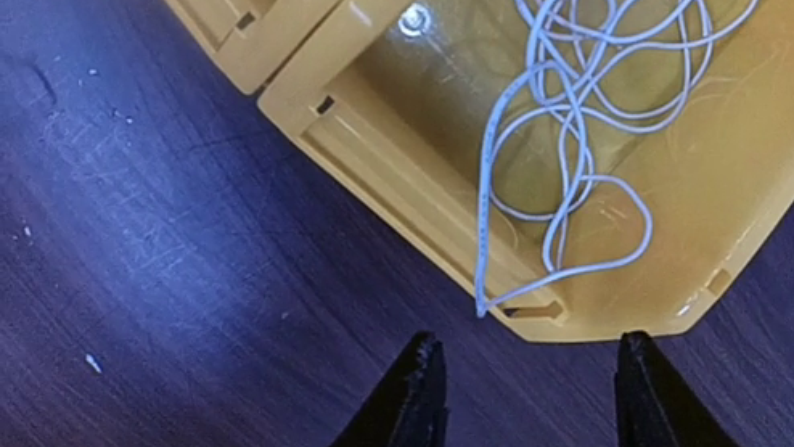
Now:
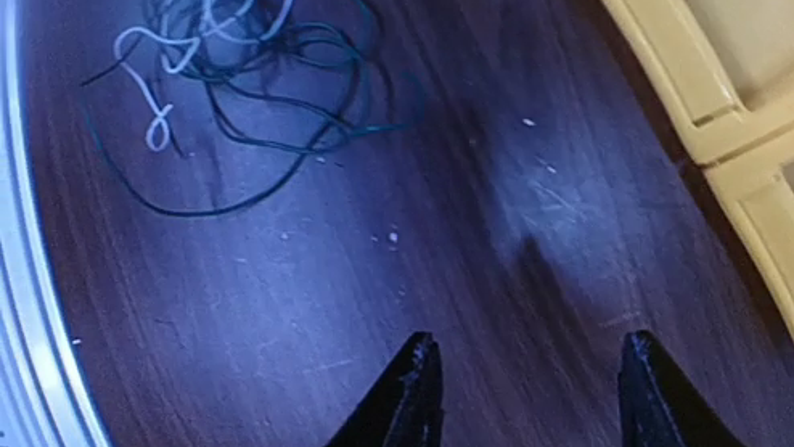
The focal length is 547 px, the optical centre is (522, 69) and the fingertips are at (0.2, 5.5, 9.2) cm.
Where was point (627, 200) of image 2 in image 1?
[216, 135]
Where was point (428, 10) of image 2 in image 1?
out of view
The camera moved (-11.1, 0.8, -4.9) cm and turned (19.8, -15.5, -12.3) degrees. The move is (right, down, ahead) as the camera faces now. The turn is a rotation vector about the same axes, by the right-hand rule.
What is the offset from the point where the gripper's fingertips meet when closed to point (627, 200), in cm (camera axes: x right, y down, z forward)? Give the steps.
Same point in image 1: (216, 135)
Lens distortion: too large to triangulate
Estimated depth ~ 22.4 cm
Right of the camera ~ 4.5 cm
Down from the camera ~ 5.5 cm
Offset = (right, down, depth) - fingertips = (4.5, 5.5, 22.4) - (0.2, 5.5, 9.2) = (4.3, 0.0, 13.2) cm
Is that point where the fingertips would close? no
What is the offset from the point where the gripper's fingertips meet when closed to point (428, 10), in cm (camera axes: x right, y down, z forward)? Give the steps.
Same point in image 1: out of view, so can't triangulate
Estimated depth ~ 23.9 cm
Right of the camera = (x - centre x) * depth / focal length = (428 - 522) * 23.9 / 547 = -4.1 cm
Down from the camera = (y - centre y) * depth / focal length = (10 - 69) * 23.9 / 547 = -2.6 cm
Offset = (right, down, depth) - fingertips = (-4.1, -2.6, 23.9) - (0.2, 5.5, 9.2) = (-4.3, -8.1, 14.7) cm
Is that point where the fingertips would close? no
